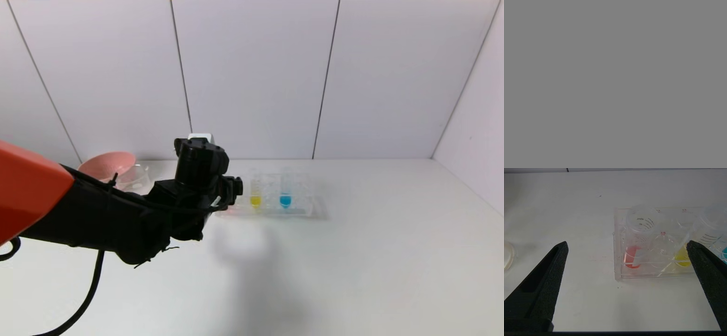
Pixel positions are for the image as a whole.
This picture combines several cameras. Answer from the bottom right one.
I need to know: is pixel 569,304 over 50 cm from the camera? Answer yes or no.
No
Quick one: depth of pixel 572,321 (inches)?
8.5 in
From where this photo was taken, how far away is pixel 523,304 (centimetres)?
6.7 cm
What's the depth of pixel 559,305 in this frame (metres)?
0.224 m
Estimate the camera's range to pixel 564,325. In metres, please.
0.213 m
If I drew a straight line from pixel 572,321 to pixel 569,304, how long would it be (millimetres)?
24 mm
